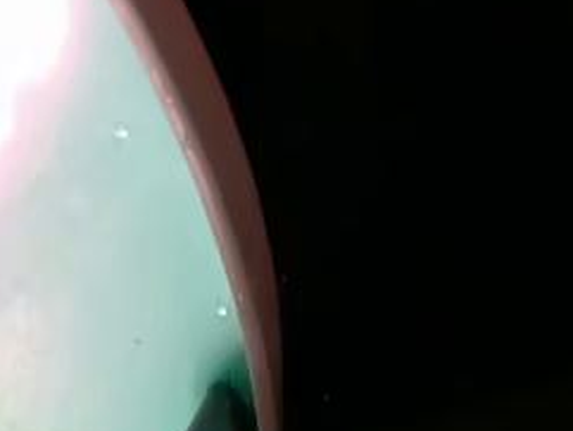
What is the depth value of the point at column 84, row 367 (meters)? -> 0.106 m
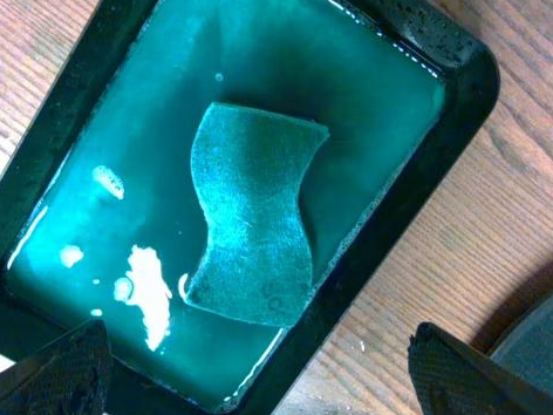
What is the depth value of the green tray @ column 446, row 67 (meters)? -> 0.221 m
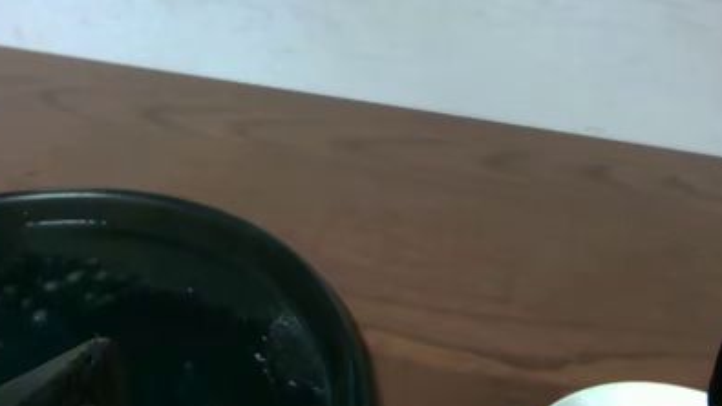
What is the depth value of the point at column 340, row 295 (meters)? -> 0.373 m
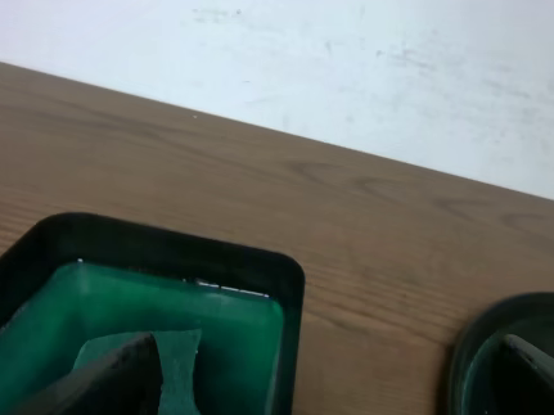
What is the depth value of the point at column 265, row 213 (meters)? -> 0.431 m
